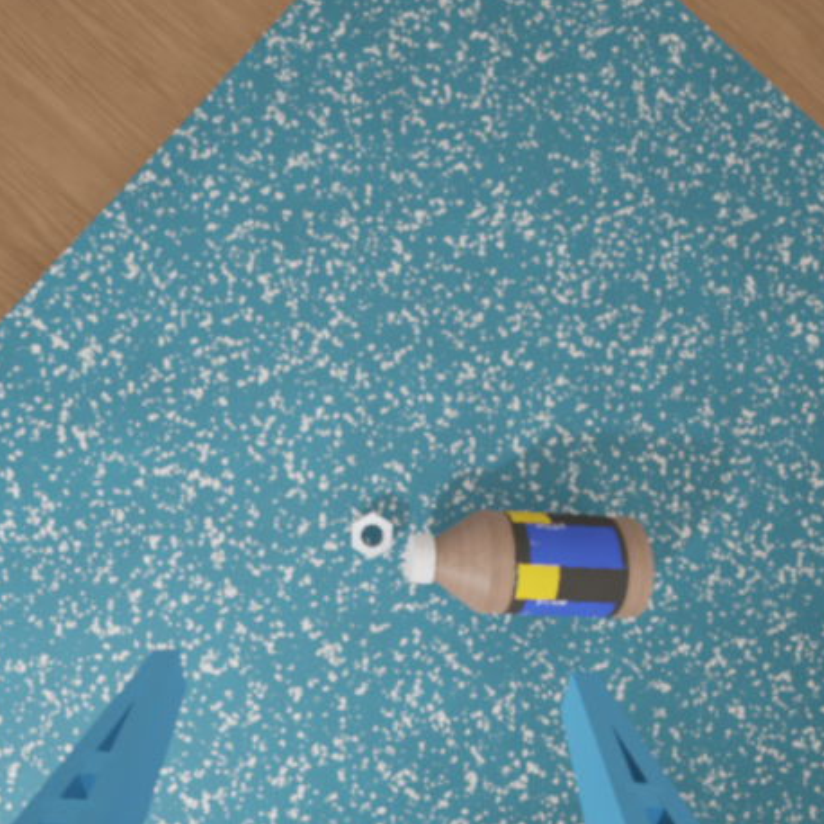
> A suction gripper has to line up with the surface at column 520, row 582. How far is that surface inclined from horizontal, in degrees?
13
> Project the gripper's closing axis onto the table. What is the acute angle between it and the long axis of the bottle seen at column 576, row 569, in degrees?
0
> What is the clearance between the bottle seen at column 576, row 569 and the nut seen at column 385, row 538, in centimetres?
1.1
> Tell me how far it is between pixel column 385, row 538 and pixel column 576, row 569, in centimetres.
12.0
